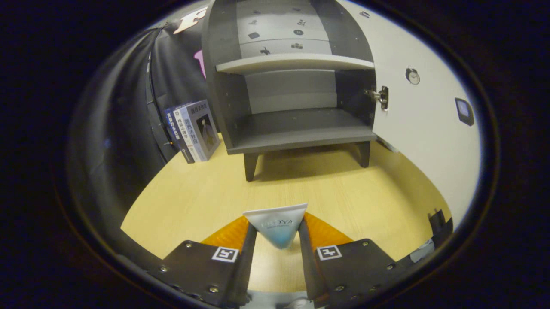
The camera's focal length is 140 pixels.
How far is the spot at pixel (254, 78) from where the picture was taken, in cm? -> Approximately 42.2 cm.
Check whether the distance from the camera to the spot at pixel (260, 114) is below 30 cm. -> No.
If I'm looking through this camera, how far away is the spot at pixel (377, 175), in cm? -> Approximately 32.7 cm.
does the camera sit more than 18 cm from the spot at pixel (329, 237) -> No.
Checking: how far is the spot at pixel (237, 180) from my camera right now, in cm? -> Approximately 39.2 cm.
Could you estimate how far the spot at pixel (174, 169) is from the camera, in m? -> Approximately 0.488 m.
